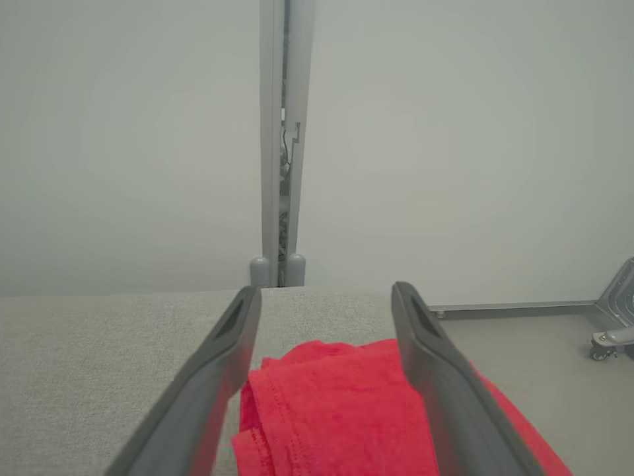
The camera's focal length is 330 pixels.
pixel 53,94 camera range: 46.3 cm
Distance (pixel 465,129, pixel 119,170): 58.0 cm
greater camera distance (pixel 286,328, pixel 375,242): Pixel 375,242
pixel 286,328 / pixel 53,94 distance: 46.7 cm
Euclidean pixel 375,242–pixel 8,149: 62.0 cm
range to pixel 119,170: 52.2 cm
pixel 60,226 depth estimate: 54.2 cm
